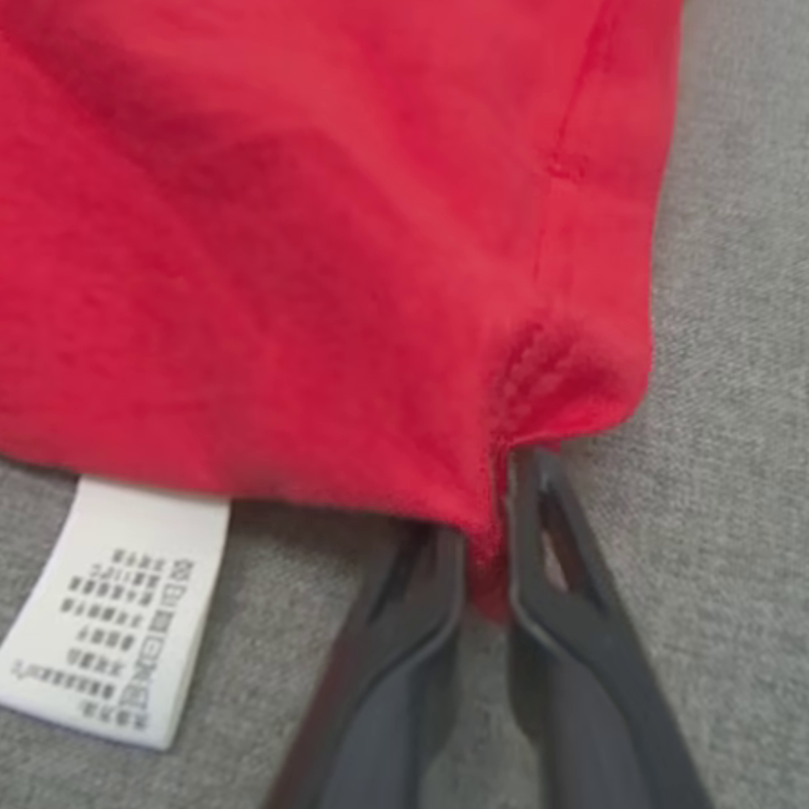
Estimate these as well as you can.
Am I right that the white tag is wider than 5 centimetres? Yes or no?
No

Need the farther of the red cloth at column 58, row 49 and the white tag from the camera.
The red cloth

